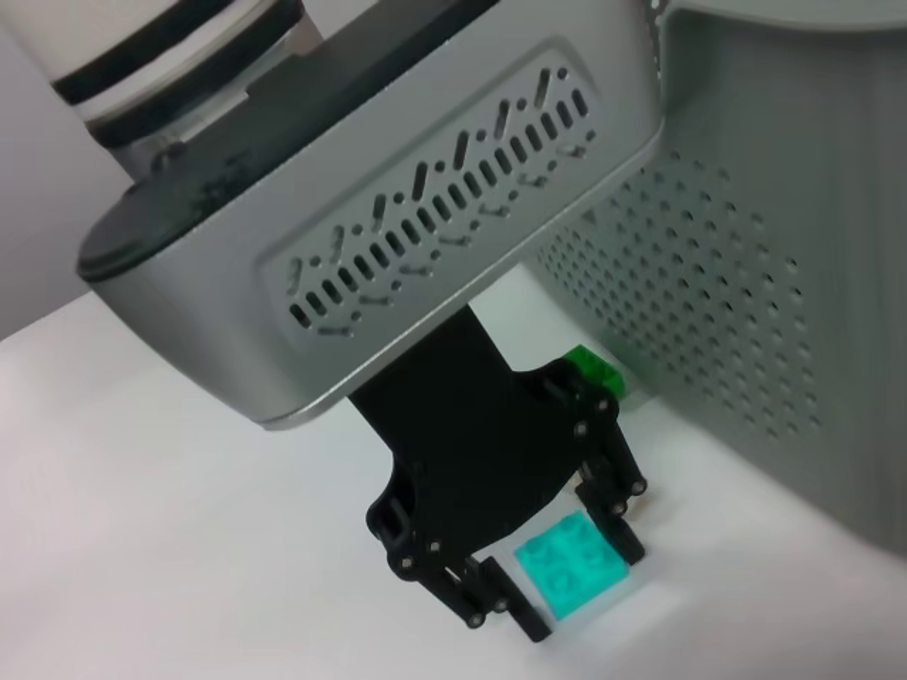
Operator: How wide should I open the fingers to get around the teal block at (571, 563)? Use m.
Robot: 0.030 meters
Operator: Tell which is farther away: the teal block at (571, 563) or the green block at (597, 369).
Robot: The green block
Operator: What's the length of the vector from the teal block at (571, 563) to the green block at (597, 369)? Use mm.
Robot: 101 millimeters
